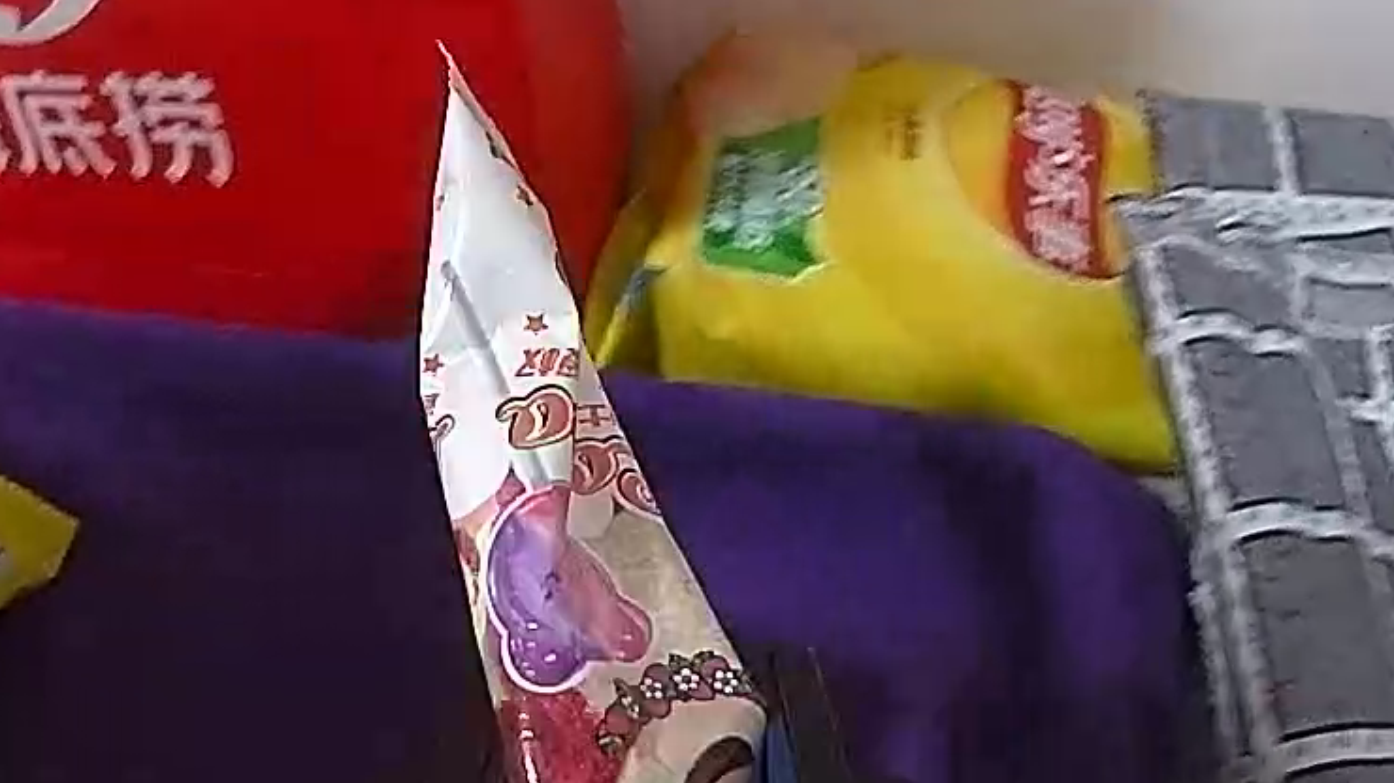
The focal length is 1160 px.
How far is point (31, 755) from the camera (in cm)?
21.9
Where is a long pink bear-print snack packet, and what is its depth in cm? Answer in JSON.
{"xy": [632, 721], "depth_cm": 9.8}
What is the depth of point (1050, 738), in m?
0.195
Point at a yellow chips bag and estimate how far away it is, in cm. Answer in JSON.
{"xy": [882, 230], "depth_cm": 25.9}
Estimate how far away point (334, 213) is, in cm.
23.4
